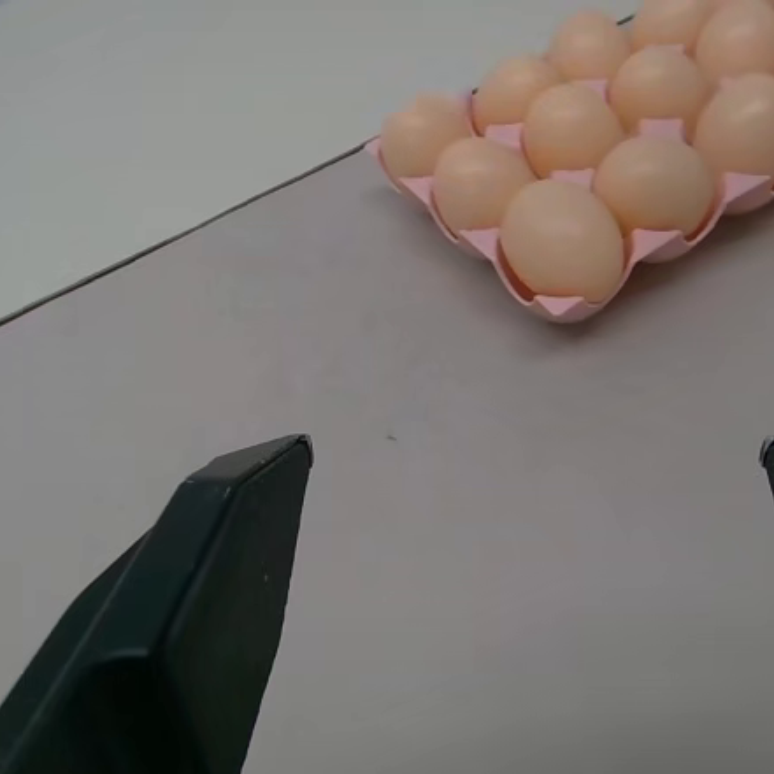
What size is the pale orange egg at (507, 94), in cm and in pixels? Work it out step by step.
Actual span ≈ 3.8 cm
Edges: (476, 126), (542, 60)
Span in the image = √((542 - 476)² + (126 - 60)²) = 93 px
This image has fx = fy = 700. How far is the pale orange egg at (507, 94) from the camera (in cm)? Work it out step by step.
Distance = focal length · actual span / span in the image = 700 · 3.8 / 93 = 28.6 cm
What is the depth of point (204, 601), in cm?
6.3
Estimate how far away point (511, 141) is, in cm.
26.6
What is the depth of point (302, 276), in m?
0.280
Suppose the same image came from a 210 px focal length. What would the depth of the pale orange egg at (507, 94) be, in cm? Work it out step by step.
Distance = focal length · actual span / span in the image = 210 · 3.8 / 93 = 8.6 cm
